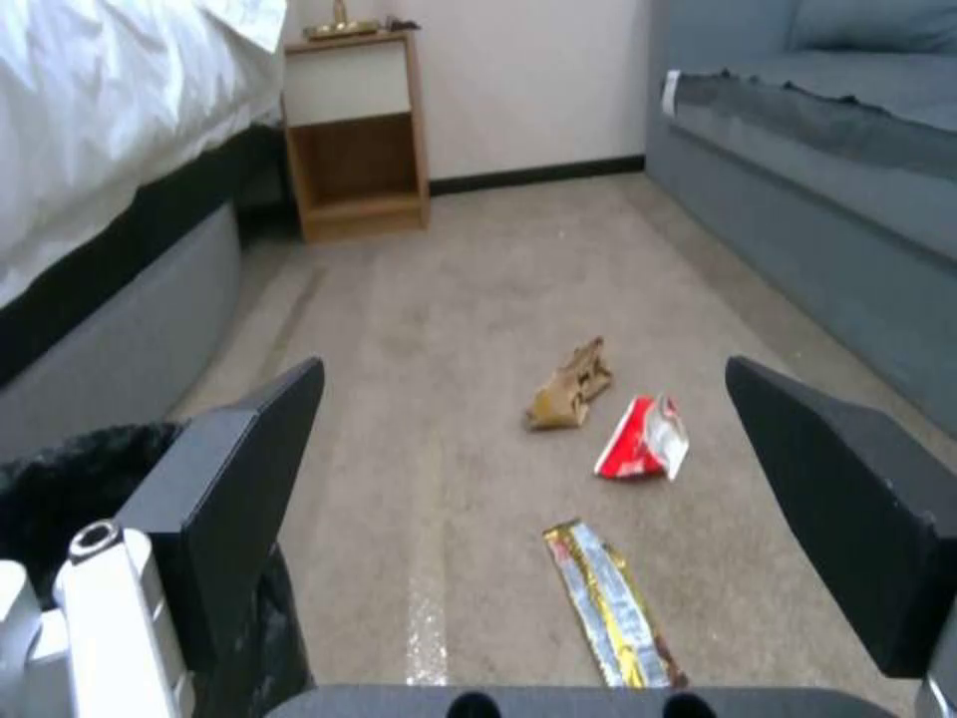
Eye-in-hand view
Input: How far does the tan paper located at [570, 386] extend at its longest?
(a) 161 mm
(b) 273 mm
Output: a
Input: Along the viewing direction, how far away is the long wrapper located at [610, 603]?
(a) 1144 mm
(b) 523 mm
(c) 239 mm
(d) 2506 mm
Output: b
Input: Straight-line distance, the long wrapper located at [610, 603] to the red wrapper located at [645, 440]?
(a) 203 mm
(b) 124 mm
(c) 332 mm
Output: a
